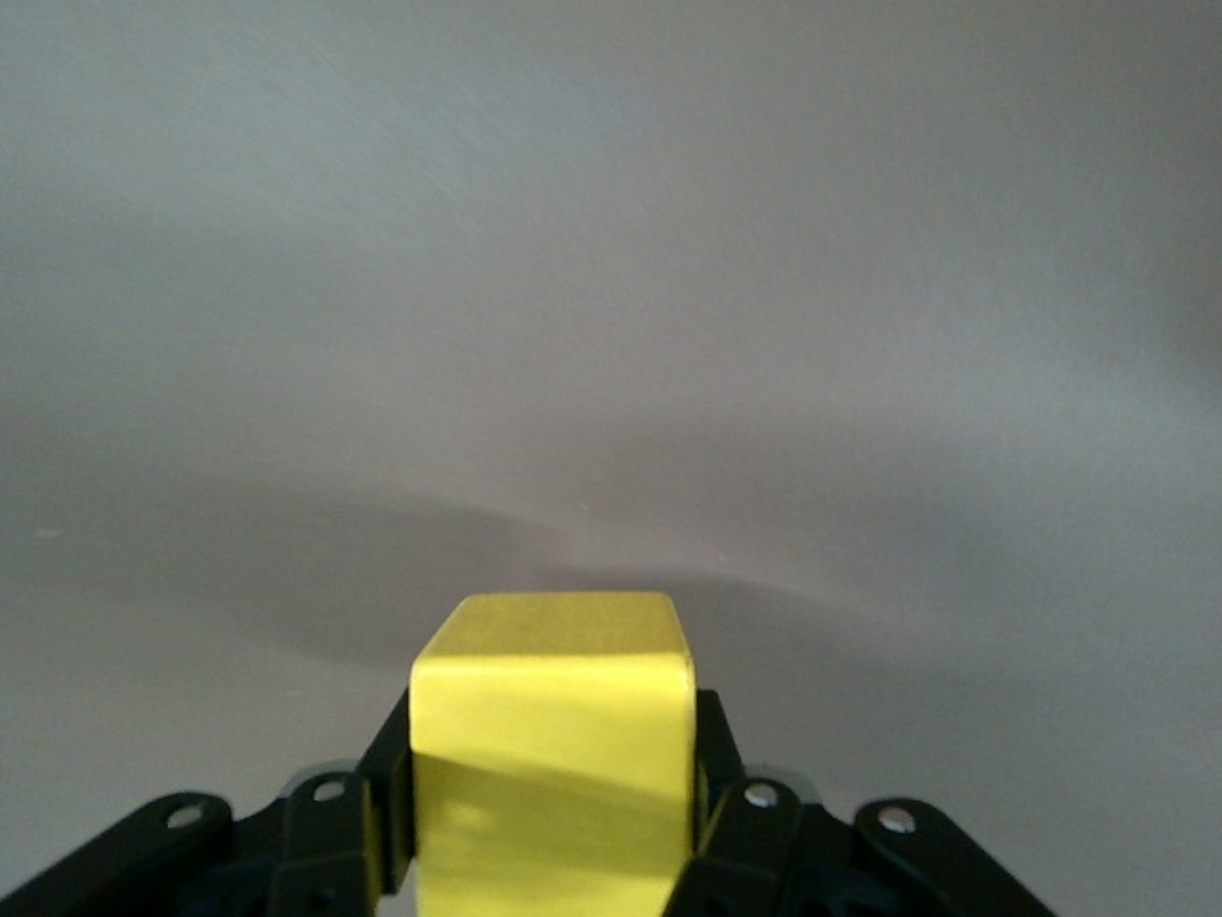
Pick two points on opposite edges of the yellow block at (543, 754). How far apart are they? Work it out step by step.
Real span ≈ 4.9 cm
Edge pixels: (413, 754), (692, 754)
Span in pixels = 692 - 413 = 279 px
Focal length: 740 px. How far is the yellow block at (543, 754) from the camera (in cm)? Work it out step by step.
Distance = focal length × real span / span in pixels = 740 × 4.9 / 279 = 13.0 cm
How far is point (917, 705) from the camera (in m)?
0.235
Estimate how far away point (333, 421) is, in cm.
22.0
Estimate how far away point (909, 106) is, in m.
0.199
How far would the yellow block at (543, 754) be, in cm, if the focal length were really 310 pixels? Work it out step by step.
Distance = focal length × real span / span in pixels = 310 × 4.9 / 279 = 5.4 cm
